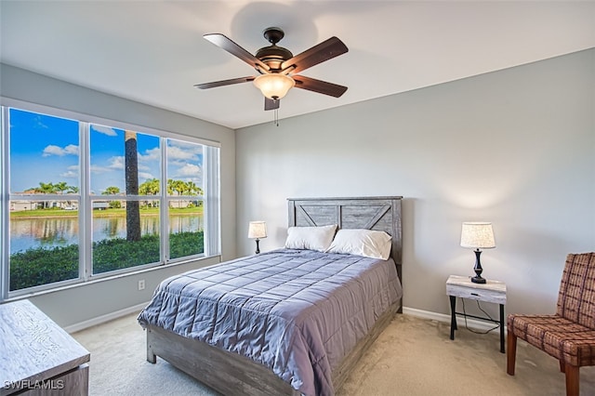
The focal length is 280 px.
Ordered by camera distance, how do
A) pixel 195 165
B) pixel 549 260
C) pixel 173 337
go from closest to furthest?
pixel 173 337 → pixel 549 260 → pixel 195 165

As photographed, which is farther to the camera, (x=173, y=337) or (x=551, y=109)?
(x=551, y=109)

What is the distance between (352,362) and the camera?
7.18ft

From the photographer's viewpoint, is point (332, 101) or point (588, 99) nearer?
point (588, 99)

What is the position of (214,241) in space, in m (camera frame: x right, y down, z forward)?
(-1.45, 0.75, 4.86)

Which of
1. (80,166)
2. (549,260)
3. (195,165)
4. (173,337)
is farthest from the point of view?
(195,165)

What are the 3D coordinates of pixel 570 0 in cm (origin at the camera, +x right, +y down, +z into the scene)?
(188, -136, 192)

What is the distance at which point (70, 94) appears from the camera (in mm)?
3115

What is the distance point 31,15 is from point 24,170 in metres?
1.65

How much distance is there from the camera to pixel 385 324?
3.06 meters

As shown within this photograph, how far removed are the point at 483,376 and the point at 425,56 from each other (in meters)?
2.78

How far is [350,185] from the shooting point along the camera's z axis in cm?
395

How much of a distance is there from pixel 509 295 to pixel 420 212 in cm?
120

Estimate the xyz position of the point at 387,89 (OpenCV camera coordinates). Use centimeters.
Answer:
(110, -133, 343)

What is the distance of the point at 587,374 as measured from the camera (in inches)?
86.0

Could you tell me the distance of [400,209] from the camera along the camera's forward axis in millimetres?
3473

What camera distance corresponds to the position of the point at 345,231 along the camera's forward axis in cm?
367

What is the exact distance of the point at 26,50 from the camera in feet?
8.03

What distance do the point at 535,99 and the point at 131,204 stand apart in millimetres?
4892

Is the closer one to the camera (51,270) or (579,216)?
(579,216)

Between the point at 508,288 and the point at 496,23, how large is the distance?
2.50m

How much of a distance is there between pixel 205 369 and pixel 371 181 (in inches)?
111

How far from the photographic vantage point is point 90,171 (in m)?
3.38
